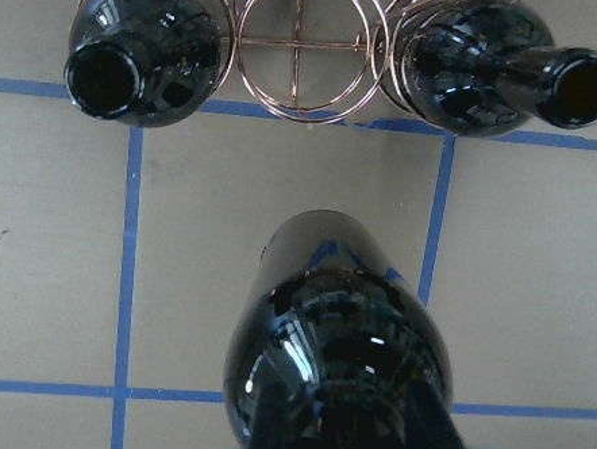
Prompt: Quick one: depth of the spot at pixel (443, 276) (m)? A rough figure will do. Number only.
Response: 0.51

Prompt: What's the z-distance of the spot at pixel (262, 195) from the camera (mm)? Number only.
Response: 482

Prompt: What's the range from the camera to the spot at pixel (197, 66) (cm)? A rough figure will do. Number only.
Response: 28

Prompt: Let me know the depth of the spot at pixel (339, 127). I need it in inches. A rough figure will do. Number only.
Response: 19

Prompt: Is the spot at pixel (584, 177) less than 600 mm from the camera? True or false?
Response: True

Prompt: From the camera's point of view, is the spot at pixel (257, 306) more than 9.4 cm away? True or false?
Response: True

